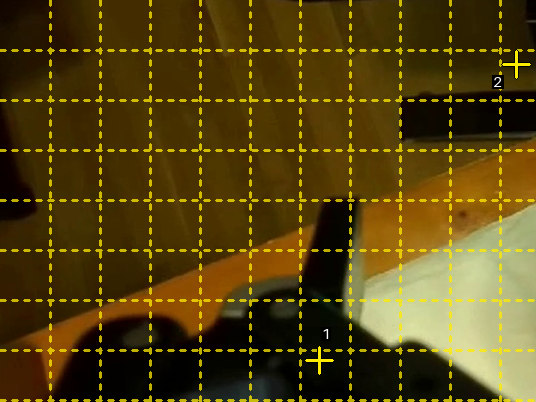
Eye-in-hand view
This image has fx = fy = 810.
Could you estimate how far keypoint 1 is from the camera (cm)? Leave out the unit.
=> 11
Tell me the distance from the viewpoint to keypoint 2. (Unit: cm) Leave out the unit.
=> 139
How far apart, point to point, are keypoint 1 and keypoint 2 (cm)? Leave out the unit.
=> 138
